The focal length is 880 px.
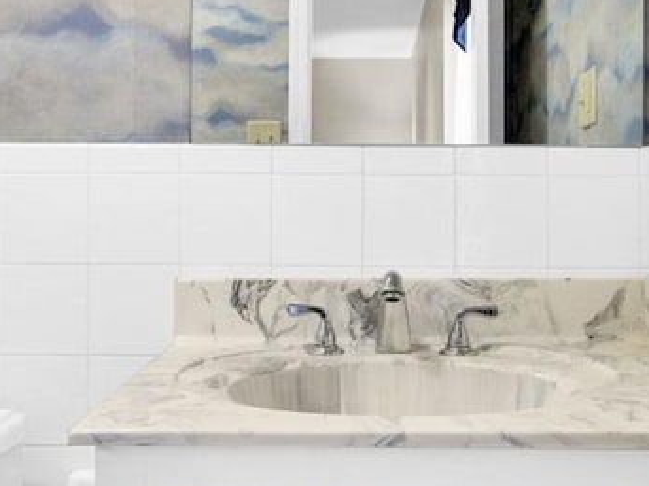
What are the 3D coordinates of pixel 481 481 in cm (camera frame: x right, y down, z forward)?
(16, 25, 93)

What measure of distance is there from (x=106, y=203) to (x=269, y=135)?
1.00ft

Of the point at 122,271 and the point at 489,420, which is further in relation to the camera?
the point at 122,271

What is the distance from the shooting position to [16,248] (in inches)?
60.6

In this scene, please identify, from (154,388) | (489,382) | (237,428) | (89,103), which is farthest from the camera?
(89,103)

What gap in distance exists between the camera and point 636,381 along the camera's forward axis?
1.15 metres

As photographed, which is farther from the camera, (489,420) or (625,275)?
(625,275)

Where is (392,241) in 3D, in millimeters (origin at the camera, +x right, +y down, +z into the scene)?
(117, -4, 1524)

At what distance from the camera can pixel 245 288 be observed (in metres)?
1.50

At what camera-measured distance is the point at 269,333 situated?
1.50 metres

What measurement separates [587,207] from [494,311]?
283 mm

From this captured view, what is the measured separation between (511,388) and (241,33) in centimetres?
77

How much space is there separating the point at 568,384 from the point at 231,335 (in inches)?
22.6

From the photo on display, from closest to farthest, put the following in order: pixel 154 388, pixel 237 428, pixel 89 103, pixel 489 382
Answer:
pixel 237 428 < pixel 154 388 < pixel 489 382 < pixel 89 103

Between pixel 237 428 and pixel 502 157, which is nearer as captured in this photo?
pixel 237 428

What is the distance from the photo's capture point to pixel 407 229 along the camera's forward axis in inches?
59.9

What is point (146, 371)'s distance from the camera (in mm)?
1231

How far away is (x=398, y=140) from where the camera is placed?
1.52m

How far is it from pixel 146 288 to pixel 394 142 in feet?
1.63

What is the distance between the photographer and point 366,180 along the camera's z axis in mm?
1523

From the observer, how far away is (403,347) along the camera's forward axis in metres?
1.41

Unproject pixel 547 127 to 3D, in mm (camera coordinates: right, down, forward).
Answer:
(387, -200, 1525)

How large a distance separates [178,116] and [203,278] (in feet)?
0.99
